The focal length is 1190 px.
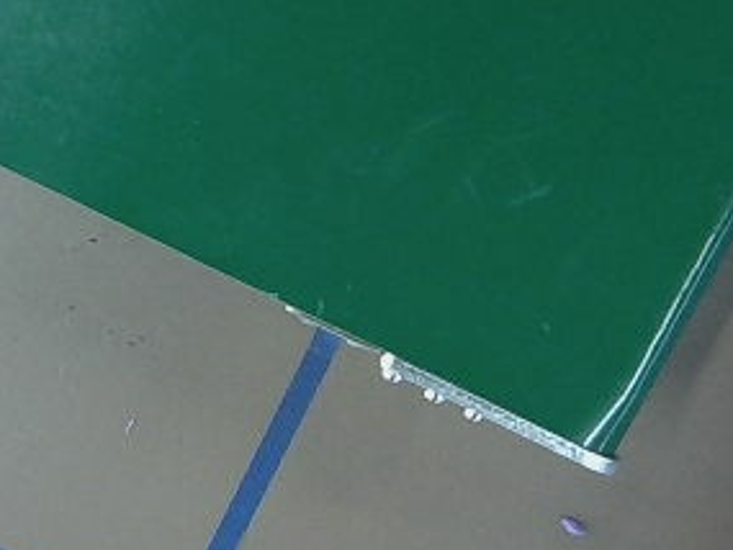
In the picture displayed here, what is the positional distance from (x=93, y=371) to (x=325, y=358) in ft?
0.28

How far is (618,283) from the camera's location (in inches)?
14.21

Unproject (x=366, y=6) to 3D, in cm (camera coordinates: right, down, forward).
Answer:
(0.0, -7.8, 34.3)

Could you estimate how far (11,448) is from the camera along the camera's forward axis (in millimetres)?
438

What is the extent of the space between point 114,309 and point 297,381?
0.07 m

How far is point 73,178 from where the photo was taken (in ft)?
1.14

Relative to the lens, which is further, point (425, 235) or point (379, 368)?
point (379, 368)

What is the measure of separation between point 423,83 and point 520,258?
0.196 ft

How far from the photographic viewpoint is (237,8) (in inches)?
13.47

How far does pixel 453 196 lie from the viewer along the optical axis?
1.162 ft

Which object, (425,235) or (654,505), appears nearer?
(425,235)

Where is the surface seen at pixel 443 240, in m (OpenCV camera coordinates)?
(0.023, -0.010, 0.356)

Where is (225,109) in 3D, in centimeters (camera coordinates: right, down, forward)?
(-4.2, -4.9, 34.7)

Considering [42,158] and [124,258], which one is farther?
[124,258]

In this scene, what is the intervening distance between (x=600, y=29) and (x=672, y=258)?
0.07 m

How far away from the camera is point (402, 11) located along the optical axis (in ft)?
1.13

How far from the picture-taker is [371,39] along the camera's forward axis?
0.34m

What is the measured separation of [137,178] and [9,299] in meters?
0.11

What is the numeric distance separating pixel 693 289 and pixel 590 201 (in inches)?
1.61

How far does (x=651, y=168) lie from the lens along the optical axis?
0.35 metres

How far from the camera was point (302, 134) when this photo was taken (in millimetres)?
349
